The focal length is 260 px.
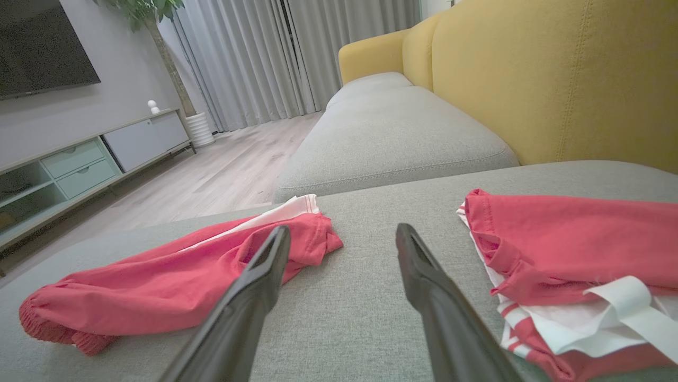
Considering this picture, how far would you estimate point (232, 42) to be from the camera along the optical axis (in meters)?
3.19

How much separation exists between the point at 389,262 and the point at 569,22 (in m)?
0.49

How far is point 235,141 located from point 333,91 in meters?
1.41

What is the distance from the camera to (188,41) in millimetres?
3211

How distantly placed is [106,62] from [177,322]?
3.19 metres

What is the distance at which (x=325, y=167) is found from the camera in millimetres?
610

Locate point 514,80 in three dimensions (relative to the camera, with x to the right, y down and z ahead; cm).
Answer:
(37.8, -28.4, 55.2)

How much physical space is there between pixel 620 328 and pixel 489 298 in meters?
0.07

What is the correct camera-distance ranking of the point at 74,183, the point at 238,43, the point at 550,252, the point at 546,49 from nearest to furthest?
the point at 550,252, the point at 546,49, the point at 74,183, the point at 238,43

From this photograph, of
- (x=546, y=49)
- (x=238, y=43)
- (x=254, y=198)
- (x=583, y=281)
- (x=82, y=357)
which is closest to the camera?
(x=583, y=281)

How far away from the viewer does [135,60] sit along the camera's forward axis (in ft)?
8.39

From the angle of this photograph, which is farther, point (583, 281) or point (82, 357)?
point (82, 357)

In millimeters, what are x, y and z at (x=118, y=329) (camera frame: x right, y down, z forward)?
(-179, 95, 205)

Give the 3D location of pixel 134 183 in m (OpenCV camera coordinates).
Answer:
(-1.855, -0.264, 2.328)

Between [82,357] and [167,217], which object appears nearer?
[82,357]

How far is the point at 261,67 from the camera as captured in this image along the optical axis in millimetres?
3318

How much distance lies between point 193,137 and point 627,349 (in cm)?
341.4

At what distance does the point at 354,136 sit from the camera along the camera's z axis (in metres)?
0.71

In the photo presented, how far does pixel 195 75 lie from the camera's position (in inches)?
133.31

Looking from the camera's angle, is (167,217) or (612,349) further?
(167,217)

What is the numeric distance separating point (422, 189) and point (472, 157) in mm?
229

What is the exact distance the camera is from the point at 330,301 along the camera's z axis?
223mm

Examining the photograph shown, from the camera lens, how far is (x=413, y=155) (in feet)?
1.84
